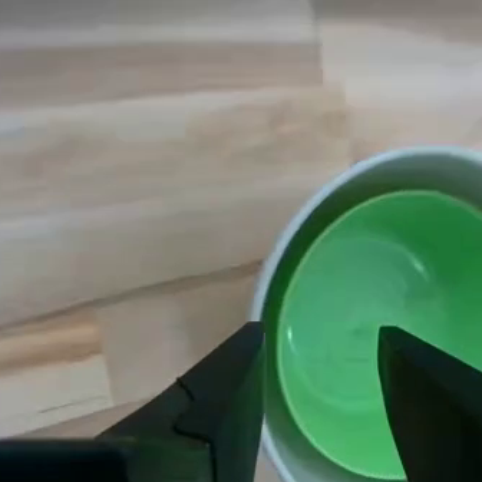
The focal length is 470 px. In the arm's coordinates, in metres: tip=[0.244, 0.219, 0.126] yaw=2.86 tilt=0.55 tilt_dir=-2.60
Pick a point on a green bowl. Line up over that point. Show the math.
Green bowl: pixel (409, 266)
Where the gripper would land: (205, 316)
Offset right in the picture ≈ 0.098 m
Offset up in the picture ≈ 0.023 m
Picture right, in the arm's axes = (cos(yaw), sin(yaw)) = (cos(2.86), sin(2.86)) = (-0.961, 0.278)
Picture up, in the arm's axes = (-sin(yaw), cos(yaw)) = (-0.278, -0.961)
Move = offset right · picture right + offset up · picture up = 0.098 · (-0.961, 0.278) + 0.023 · (-0.278, -0.961) = (-0.101, 0.005) m
New position = tip + move = (0.244, 0.219) + (-0.101, 0.005) = (0.143, 0.224) m
Distance to move = √((-0.101)² + 0.005²) = 0.101 m
Lined up before moving (within 0.02 m)? 0.101 ≥ 0.02, so no
